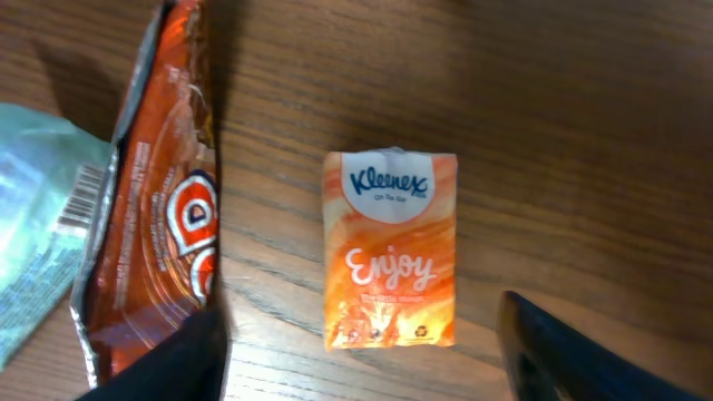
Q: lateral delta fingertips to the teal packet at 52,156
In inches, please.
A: left: 4.2 in
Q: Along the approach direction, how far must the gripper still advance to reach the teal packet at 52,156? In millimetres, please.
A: ~49 mm
